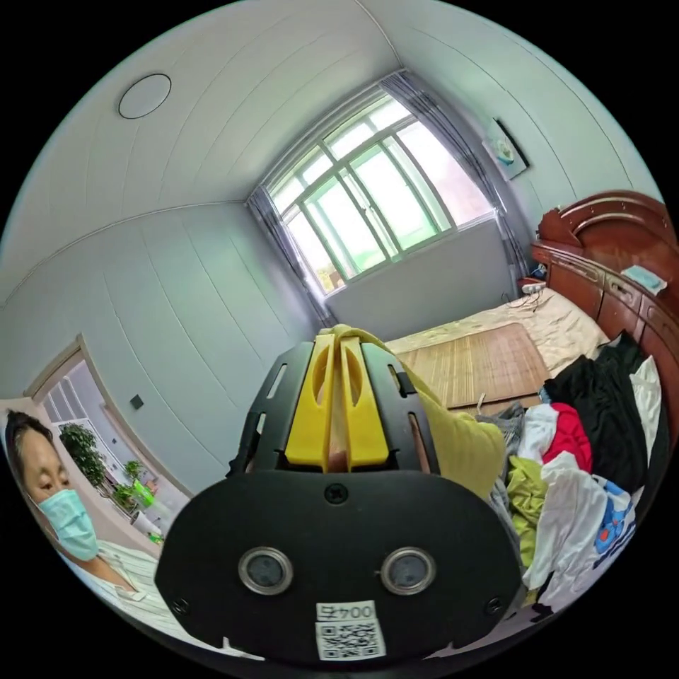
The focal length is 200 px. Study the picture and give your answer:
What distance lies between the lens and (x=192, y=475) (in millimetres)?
1334

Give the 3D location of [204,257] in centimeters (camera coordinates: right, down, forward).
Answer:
(-179.1, -111.3, 206.9)

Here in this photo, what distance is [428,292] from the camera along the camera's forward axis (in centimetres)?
215.4

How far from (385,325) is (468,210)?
177.5 centimetres

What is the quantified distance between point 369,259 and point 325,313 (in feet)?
3.360

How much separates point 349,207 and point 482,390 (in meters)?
2.574

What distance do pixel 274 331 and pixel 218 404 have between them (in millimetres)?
1178

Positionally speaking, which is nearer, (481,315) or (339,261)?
(481,315)

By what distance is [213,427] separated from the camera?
167.5 cm

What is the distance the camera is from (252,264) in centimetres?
258.4

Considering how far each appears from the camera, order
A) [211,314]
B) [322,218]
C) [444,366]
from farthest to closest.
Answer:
[322,218] > [211,314] > [444,366]

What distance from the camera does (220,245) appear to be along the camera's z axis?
7.459ft

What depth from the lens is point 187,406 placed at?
1556mm

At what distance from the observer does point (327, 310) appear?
2.968 m

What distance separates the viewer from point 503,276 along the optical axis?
5.448 ft

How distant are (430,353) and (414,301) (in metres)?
1.107

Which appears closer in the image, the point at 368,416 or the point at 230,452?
the point at 368,416

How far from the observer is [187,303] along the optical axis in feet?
5.984

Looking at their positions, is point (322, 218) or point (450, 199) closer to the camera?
point (450, 199)

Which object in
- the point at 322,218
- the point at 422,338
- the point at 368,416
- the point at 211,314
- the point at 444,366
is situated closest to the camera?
the point at 368,416

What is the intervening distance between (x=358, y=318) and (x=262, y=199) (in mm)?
2558

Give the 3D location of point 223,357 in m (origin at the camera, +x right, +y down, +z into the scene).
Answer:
(-1.321, 0.159, 1.975)

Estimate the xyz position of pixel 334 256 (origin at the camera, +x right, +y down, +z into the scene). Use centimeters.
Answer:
(-9.2, -124.8, 268.0)
